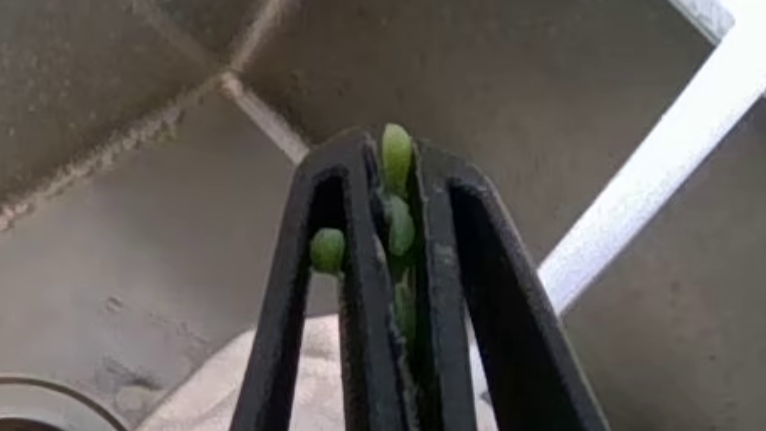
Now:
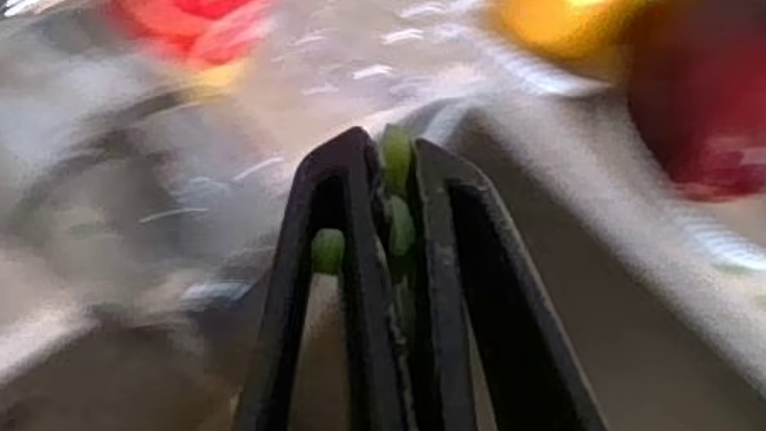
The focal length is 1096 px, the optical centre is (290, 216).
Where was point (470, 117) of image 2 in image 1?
out of view
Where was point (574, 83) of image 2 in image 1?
out of view
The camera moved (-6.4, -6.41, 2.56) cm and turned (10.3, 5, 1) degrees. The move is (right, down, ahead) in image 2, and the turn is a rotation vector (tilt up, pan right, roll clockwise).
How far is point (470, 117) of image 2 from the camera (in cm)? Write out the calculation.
In image 1: out of view, so can't triangulate
Depth ≈ 47.4 cm
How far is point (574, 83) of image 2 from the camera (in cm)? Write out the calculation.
In image 1: out of view, so can't triangulate
Depth ≈ 48.4 cm
